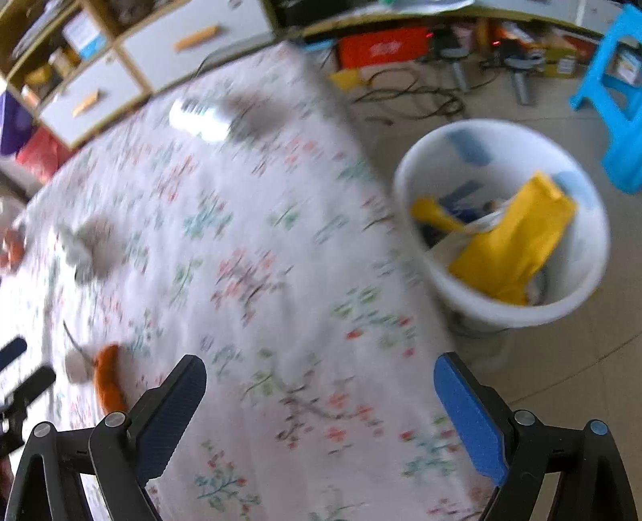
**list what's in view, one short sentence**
A floral cloth, a white bin with yellow items inside, an orange curved object, a shiny silver item, drawers, black cables, a blue stool and gripper jaws.

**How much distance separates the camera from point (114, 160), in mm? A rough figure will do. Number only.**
281

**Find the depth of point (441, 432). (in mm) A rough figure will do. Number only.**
112

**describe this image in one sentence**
A gripper's jaws reach over a floral-print cloth with a few small objects on it, next to a white bin on a tiled floor, with drawers and cables behind.

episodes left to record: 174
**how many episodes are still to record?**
There are 174 episodes left to record.

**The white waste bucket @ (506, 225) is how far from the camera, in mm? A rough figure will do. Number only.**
185

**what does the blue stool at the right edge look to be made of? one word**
Plastic

